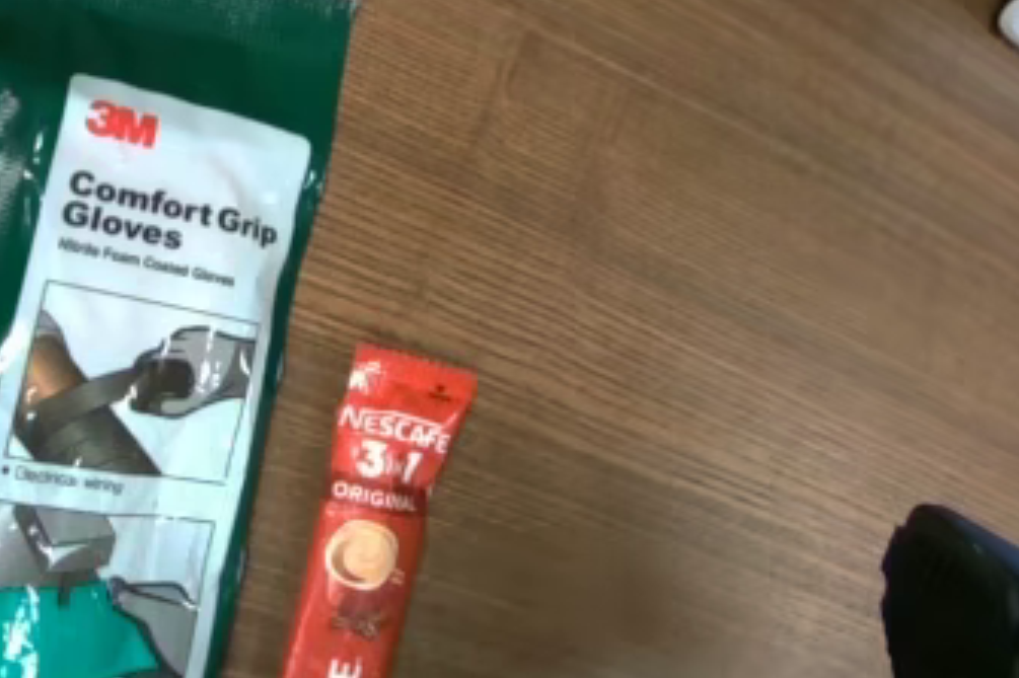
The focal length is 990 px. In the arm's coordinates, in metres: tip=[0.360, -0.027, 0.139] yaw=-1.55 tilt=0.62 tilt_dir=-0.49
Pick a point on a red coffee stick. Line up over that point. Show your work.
Red coffee stick: at (412, 396)
Where the gripper would land: (178, 411)
Gap right in the image ≈ 0.060 m
Gap up in the image ≈ 0.002 m
Image right, in the arm's axes = (cos(yaw), sin(yaw)) = (cos(-1.55), sin(-1.55)) = (0.021, -1.000)
Image up, in the arm's axes = (-sin(yaw), cos(yaw)) = (1.000, 0.021)
Move = gap right × image right + gap up × image up = 0.060 × (0.021, -1.000) + 0.002 × (1.000, 0.021) = (0.003, -0.060) m
New position = tip + move = (0.360, -0.027) + (0.003, -0.060) = (0.363, -0.087) m
Length of the move = √(0.003² + (-0.060)²) = 0.060 m
Lined up before the move (within 0.02 m)? 0.060 ≥ 0.02, so no
